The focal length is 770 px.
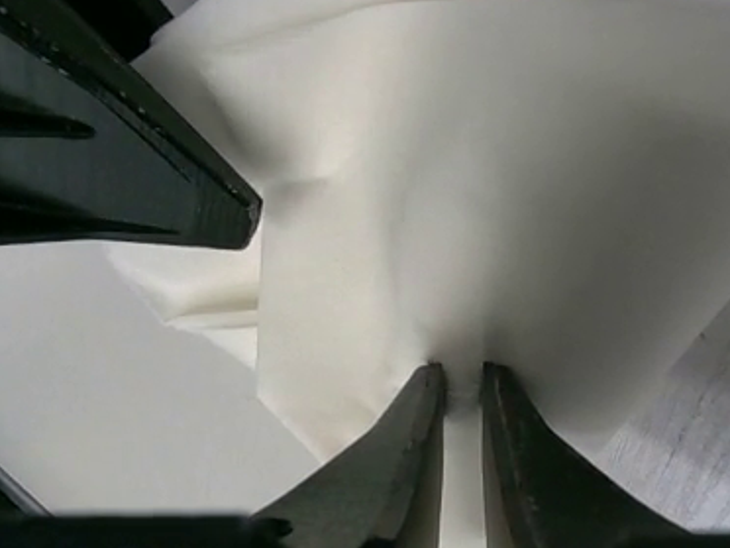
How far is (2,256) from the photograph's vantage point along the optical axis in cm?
28.6

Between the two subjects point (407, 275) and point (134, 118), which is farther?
point (407, 275)

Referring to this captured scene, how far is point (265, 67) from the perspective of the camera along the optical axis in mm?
172

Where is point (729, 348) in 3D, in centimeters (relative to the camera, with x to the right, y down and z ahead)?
(7.2, 1.5, 14.5)

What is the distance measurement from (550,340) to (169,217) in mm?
81

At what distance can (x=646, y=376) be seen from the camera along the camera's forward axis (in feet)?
0.52

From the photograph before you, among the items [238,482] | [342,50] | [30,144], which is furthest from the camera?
[238,482]

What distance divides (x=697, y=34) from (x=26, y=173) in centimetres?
12.0

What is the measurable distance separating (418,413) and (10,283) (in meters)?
0.22

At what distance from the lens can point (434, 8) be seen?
15.5 cm

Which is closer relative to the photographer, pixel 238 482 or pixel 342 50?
pixel 342 50

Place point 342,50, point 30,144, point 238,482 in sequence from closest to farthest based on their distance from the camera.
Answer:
point 30,144
point 342,50
point 238,482

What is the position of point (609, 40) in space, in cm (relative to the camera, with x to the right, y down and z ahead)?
(4.5, -4.3, 13.7)

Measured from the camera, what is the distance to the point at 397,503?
83mm

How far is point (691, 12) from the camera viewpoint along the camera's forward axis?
12.7cm

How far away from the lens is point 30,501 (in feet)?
1.12

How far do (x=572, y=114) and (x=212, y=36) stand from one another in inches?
3.04

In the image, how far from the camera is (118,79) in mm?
138

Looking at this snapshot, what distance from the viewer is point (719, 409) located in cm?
14.6

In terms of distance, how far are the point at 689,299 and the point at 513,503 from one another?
8.3cm

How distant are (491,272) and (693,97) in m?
0.05

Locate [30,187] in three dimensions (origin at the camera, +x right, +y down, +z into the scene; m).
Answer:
(-0.059, -0.015, 0.145)

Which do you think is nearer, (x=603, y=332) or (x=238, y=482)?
(x=603, y=332)
